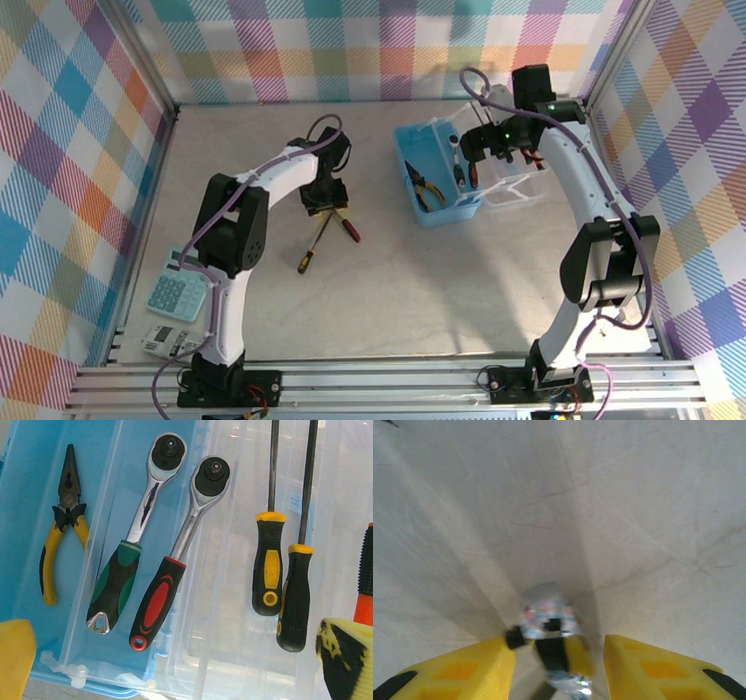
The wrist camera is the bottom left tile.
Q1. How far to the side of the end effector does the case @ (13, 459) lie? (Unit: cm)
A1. I'd say 13.1 centimeters to the left.

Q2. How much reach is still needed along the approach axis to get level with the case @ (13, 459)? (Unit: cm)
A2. Roughly 16.7 centimeters ahead of the tips.

